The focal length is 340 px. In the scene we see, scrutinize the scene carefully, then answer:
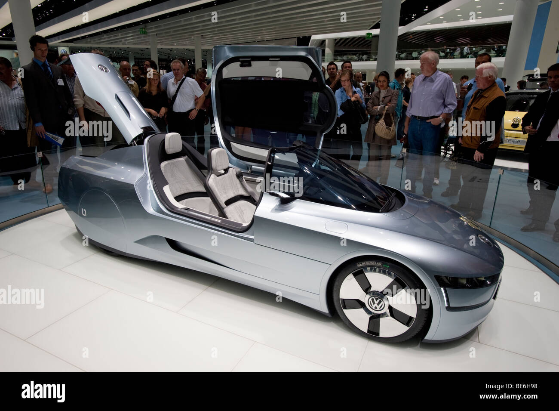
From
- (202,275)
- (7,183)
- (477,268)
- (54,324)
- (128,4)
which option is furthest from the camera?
(128,4)

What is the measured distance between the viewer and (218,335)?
6.86 ft

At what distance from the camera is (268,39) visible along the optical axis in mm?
23125

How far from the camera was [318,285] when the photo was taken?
205 centimetres

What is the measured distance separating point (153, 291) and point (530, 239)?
3.46m

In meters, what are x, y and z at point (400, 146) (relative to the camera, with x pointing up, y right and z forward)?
(0.83, 1.69, 4.72)

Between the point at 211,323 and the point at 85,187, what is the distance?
5.25 feet

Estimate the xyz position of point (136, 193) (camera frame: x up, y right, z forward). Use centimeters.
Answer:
(9, -108, 254)

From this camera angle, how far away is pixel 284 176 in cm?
222

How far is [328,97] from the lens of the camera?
11.0 feet

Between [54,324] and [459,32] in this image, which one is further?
[459,32]

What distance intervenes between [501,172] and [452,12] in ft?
58.6

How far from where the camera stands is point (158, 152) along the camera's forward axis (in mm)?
2797

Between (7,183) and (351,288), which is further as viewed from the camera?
(7,183)

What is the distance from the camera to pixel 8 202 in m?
3.87

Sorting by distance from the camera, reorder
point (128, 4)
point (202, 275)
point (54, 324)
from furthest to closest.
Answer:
point (128, 4) > point (202, 275) > point (54, 324)

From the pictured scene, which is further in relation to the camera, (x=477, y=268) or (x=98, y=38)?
(x=98, y=38)

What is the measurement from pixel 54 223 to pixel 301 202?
301cm

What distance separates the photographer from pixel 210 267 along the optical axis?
2.41 m

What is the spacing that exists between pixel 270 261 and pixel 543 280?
2.37m

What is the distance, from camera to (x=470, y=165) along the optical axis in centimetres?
355
